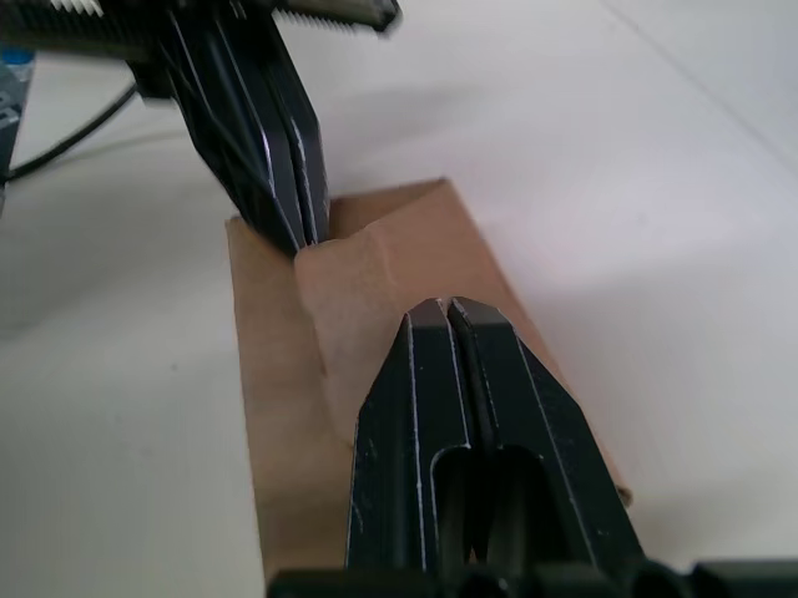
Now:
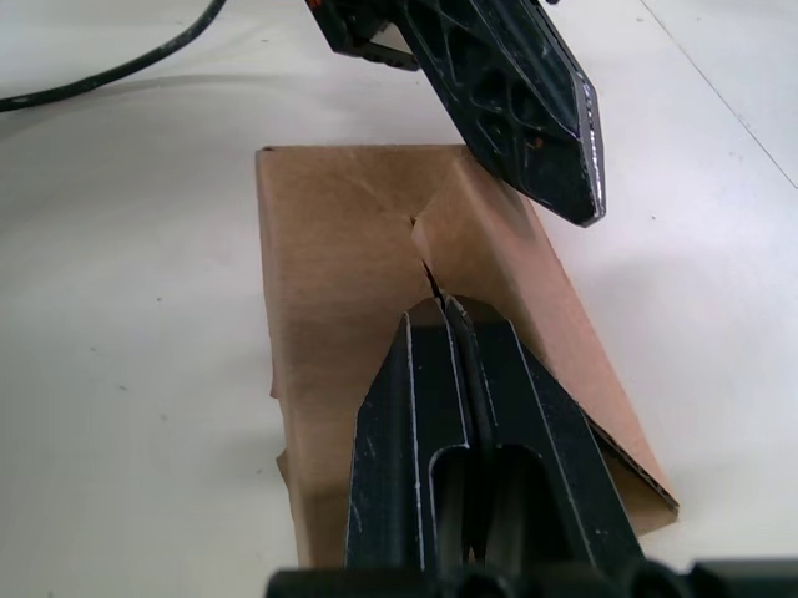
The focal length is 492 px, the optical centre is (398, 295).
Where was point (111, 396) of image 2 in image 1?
[139, 471]
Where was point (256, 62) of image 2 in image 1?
hidden
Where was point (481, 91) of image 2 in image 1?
moved
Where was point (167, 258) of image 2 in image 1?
[180, 336]
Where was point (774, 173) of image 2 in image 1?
[769, 159]
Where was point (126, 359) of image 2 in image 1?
[150, 435]
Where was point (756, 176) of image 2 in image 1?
[748, 165]
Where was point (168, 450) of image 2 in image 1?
[193, 516]
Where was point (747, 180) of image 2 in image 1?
[740, 170]
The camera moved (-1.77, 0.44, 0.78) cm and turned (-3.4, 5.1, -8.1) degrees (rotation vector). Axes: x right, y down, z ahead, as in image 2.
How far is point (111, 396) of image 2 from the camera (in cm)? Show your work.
Match in image 1: (139, 471)
Lens distortion: small
Corrected for the turn = (139, 471) rotated by (3.4, -5.1, 8.1) degrees = (64, 405)
Disparity in x = 64 − 111 = -47 px
Pixels from centre = 64 − 398 = -334 px
Depth = (focal length × move right − pixels from centre × move ahead) ÷ disparity = (492 × (-1.77) − (-334) × 0.78) ÷ (-47) = (-870.84 − (-260.52)) ÷ (-47) = -610.32 ÷ (-47) = 13.0 cm
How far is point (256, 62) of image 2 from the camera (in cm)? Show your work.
Match in image 1: hidden, so can't triangulate
Depth ≈ 20.5 cm
